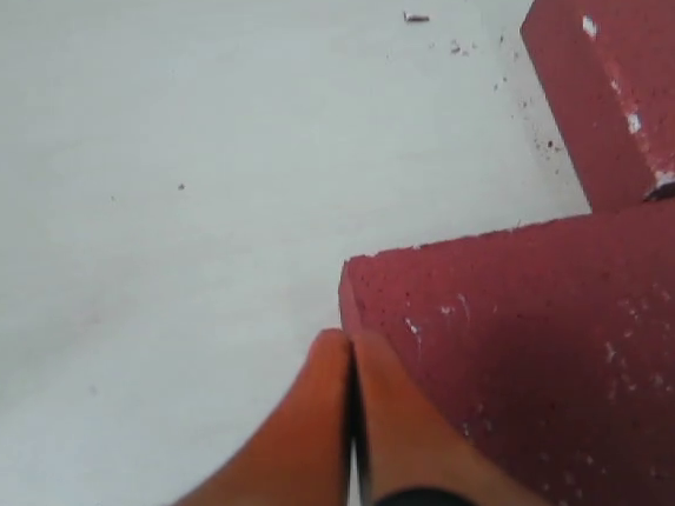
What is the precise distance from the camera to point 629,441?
0.196 meters

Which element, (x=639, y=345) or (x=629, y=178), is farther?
(x=629, y=178)

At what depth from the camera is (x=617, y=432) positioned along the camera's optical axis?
19.7cm

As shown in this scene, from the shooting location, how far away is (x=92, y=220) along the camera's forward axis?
0.259 m

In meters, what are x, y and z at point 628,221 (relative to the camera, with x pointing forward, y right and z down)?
(0.225, 0.113, -0.012)

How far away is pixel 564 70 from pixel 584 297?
0.122m

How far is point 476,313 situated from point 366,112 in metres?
0.128

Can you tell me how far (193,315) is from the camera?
0.248 meters

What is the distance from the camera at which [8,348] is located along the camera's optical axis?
23.8cm

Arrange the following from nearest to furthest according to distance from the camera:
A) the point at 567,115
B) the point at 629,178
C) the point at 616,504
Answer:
the point at 616,504 < the point at 629,178 < the point at 567,115

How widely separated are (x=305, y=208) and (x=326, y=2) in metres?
0.125

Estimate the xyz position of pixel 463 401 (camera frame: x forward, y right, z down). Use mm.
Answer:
(196, 42, 49)

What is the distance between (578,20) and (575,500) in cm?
20.2

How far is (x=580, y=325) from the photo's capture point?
20.9 centimetres

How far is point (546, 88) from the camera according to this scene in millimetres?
290

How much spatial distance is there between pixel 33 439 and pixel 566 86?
27.4 centimetres

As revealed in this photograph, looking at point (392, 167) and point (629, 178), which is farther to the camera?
point (392, 167)

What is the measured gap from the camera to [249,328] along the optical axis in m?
0.248

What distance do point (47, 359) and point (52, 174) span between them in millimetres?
84

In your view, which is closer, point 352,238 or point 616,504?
point 616,504

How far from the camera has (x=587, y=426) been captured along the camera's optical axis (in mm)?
197

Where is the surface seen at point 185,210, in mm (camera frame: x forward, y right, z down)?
(264, -69, -20)

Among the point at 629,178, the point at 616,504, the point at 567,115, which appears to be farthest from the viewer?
the point at 567,115
